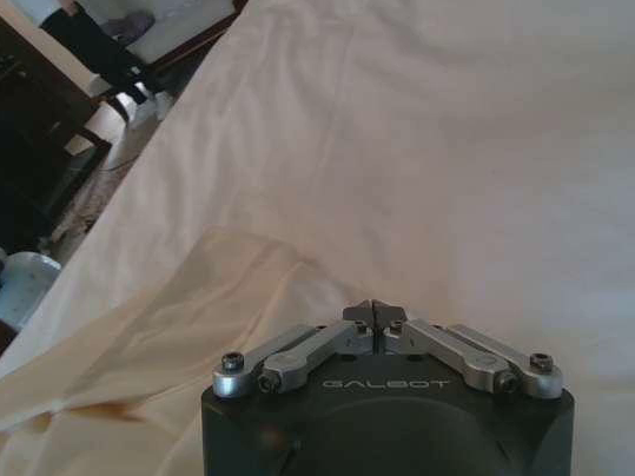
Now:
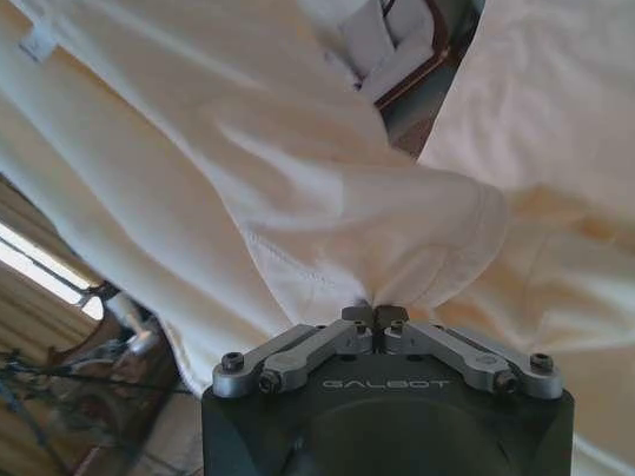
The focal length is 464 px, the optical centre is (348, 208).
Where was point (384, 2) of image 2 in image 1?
out of view
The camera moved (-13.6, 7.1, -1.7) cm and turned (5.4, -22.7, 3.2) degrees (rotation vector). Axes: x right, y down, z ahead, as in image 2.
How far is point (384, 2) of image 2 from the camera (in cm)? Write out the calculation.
Same point in image 1: out of view, so can't triangulate
Depth by eye ≈ 334.6 cm
